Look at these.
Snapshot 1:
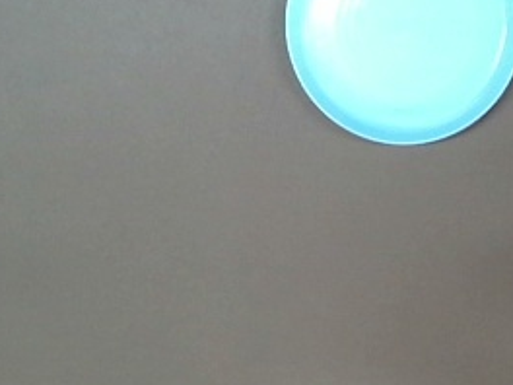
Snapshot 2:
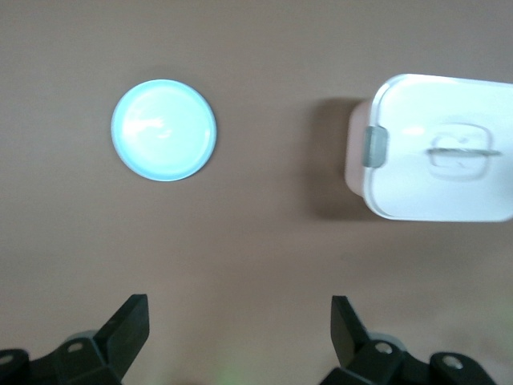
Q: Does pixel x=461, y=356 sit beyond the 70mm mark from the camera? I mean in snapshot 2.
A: Yes.
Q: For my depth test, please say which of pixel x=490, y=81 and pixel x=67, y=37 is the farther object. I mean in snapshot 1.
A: pixel x=67, y=37
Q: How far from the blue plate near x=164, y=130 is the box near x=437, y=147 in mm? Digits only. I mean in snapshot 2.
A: 482
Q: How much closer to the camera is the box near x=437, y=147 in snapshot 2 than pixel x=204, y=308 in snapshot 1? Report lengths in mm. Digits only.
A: 156
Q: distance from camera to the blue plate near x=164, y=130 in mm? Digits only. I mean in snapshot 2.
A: 583
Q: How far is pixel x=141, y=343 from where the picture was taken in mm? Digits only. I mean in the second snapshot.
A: 141
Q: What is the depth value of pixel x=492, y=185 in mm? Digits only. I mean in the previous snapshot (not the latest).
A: 593
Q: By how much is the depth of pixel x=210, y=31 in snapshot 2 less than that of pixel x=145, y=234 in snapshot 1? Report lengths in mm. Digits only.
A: 95
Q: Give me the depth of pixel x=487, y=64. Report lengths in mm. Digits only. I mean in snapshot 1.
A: 568
